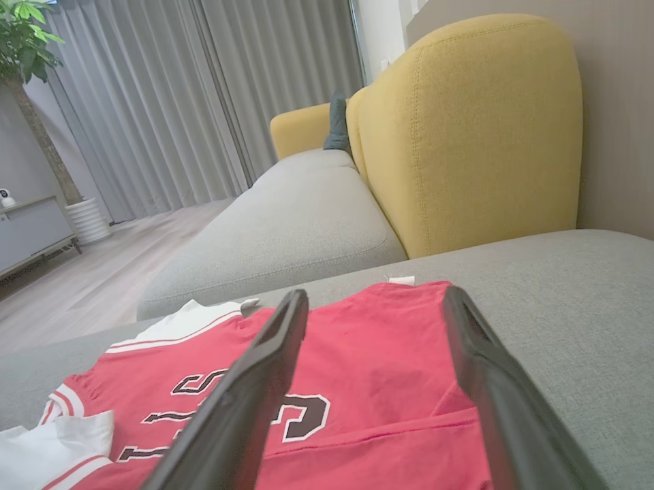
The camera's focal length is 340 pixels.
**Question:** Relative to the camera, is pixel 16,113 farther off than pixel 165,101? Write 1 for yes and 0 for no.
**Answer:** 0

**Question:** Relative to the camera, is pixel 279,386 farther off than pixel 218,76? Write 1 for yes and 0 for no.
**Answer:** 0

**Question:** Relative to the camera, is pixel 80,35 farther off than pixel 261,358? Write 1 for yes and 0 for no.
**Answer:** 1

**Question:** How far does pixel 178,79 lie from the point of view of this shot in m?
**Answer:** 3.6 metres, roughly.

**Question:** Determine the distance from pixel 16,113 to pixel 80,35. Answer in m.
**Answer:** roughly 1.0 metres

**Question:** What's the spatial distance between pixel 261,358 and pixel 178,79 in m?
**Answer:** About 4.1 metres.

